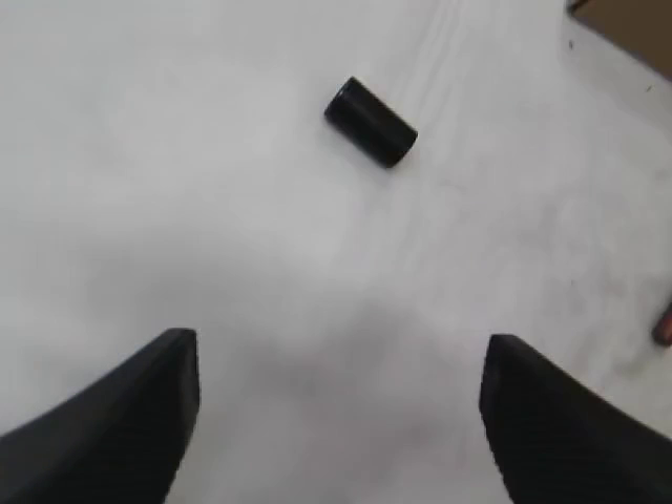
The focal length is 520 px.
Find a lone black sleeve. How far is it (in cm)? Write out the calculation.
Pixel: (370, 123)
Edge pixels: (336, 94), (404, 155)
Size in pixels = sqrt((404 - 336)^2 + (155 - 94)^2) = 91 px
Real size: about 3.5 cm
Depth = focal length * real size / size in pixels = 520 * 3.5 / 91 = 20.0 cm
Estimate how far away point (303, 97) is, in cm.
20.1
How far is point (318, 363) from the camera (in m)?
0.189
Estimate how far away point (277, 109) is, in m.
0.197
